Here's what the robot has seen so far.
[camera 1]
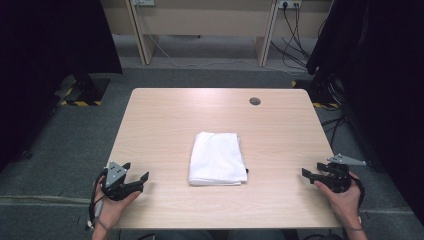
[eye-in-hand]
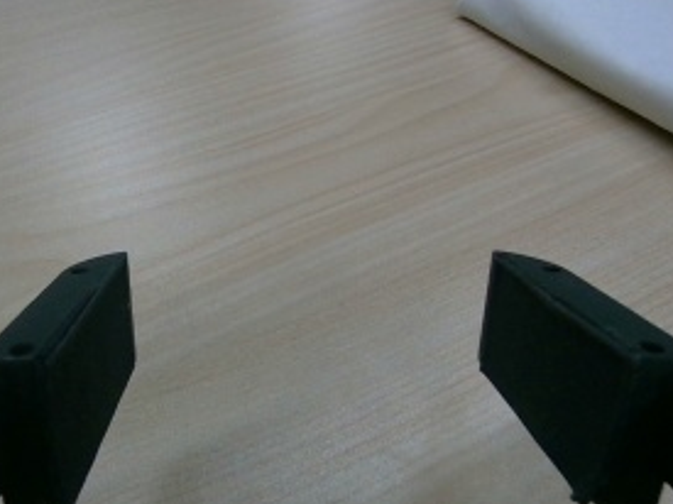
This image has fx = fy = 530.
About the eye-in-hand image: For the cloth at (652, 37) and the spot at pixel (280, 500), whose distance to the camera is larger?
The cloth at (652, 37).
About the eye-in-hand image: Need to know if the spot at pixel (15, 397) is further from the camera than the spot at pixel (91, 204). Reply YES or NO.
NO.
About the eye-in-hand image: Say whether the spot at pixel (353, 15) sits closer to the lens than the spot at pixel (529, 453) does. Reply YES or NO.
NO.
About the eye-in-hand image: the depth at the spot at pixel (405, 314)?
14.6 cm.
